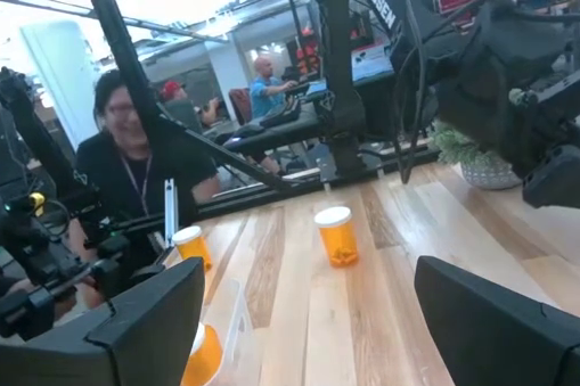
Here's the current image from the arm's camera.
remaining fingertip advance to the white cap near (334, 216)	32.3 cm
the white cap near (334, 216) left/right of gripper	right
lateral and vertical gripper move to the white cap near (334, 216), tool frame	right 5.9 cm, down 11.3 cm
